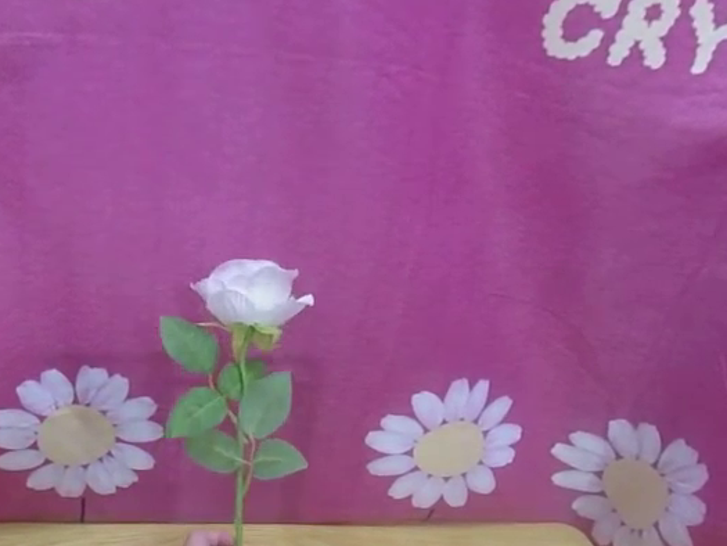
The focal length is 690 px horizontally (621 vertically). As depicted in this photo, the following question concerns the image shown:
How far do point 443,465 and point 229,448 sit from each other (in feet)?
1.14

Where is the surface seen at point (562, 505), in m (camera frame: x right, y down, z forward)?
(0.229, 0.303, 0.856)

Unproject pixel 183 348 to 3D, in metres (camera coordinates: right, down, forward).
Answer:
(-0.130, 0.060, 0.495)

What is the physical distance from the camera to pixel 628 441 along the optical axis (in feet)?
2.58

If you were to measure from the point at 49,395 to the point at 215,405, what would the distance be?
0.25 m

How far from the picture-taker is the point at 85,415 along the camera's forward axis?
650mm

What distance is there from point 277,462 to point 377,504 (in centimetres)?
31.3

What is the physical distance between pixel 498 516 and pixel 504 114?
49.9 centimetres

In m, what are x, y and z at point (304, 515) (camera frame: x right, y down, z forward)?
(-0.064, 0.313, 0.787)

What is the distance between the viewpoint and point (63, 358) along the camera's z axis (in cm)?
61.8

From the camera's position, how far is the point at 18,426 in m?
0.61

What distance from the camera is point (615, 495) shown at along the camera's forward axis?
2.674 feet

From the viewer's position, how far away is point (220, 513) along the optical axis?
0.76 m

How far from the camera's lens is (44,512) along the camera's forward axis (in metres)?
0.69

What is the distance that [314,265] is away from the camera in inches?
25.02

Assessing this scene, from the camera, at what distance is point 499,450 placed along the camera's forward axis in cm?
79.8

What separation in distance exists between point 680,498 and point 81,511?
24.15 inches

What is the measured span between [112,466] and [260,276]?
344 mm
